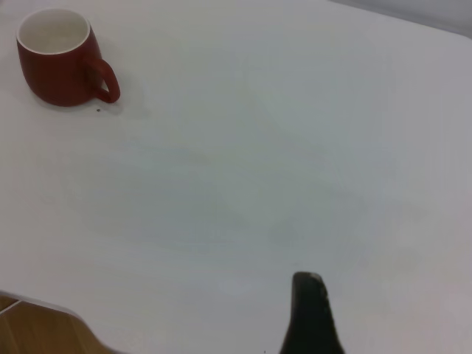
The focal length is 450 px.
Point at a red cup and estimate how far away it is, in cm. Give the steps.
Position in the image: (64, 68)
Opposite edges: (26, 80), (97, 45)
Size in pixels = √((97 - 26)² + (80 - 45)²) = 79 px
Physical size ≈ 9.4 cm
Depth = focal length × physical size / size in pixels = 450 × 9.4 / 79 = 53.5 cm
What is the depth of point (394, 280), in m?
0.490
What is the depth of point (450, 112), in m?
0.622
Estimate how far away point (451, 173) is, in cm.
56.9
